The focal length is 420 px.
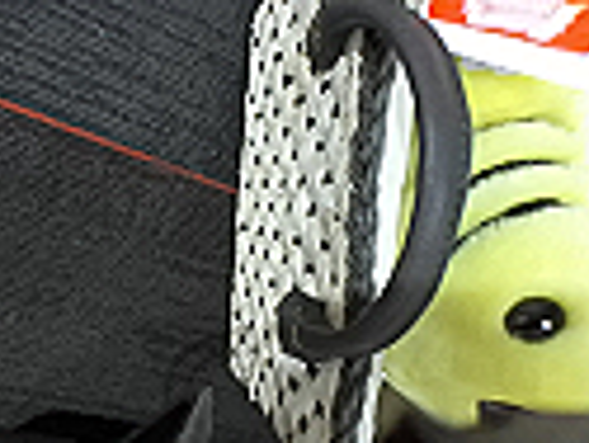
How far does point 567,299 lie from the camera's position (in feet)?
0.463

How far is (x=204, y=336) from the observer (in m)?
0.312

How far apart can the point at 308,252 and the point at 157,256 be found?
0.455 ft

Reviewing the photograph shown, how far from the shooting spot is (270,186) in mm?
255

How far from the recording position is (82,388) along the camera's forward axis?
27.8cm

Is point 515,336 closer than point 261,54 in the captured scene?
Yes

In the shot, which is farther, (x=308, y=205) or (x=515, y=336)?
(x=308, y=205)

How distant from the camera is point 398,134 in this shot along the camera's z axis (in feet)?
0.529

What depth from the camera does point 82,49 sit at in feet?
0.882

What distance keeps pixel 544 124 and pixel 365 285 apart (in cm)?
8.7

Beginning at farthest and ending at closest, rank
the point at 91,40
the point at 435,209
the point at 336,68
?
the point at 91,40
the point at 336,68
the point at 435,209

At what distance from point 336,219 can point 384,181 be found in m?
0.028

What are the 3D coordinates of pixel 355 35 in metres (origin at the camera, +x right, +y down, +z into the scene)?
(0.024, -0.073, 0.170)

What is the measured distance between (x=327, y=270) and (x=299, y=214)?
1.66 inches

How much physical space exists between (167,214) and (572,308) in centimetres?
24.0

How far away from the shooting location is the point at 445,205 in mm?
110

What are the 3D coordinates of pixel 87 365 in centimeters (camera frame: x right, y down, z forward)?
(-14.3, 9.9, 27.9)

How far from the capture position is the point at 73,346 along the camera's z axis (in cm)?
27.4

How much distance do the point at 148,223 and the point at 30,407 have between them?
14.5cm

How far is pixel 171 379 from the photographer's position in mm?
303

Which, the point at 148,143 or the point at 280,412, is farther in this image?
the point at 148,143

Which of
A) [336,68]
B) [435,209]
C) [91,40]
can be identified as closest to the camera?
[435,209]

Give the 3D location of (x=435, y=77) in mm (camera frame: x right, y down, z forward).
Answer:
(37, -38, 116)
